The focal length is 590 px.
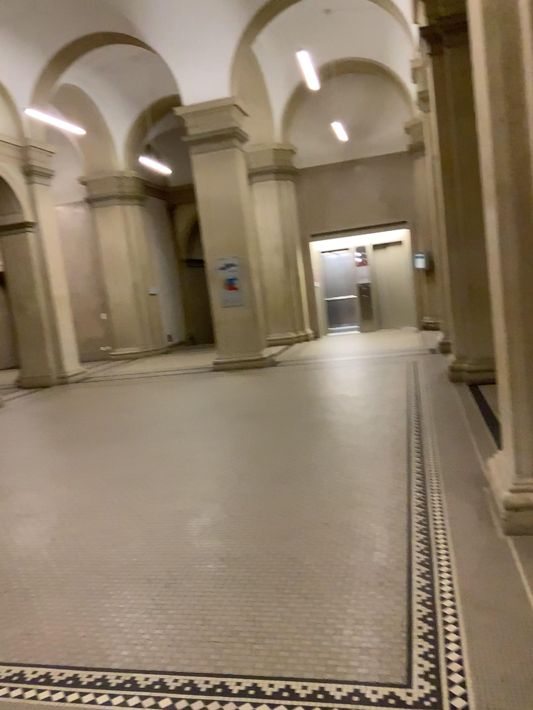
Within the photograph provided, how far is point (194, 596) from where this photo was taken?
2.83m

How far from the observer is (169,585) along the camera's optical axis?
9.73ft

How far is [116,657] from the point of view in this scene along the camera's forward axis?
94.9 inches

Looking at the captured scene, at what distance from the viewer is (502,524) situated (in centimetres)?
323

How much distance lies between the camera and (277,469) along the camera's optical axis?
4.64 m

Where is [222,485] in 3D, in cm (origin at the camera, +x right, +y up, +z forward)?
(-32, -103, 439)

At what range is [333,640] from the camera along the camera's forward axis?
2.37 m

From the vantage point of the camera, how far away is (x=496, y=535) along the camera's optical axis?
3121mm

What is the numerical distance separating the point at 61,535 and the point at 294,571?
1.63 m

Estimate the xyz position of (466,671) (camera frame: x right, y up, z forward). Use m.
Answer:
(0.72, -1.16, 2.11)

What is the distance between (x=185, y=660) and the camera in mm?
2336

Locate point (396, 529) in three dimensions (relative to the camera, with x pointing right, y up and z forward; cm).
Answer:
(74, -102, 330)

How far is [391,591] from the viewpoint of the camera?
268 cm

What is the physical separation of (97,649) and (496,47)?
3.42 m

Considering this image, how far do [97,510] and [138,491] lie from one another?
394 millimetres
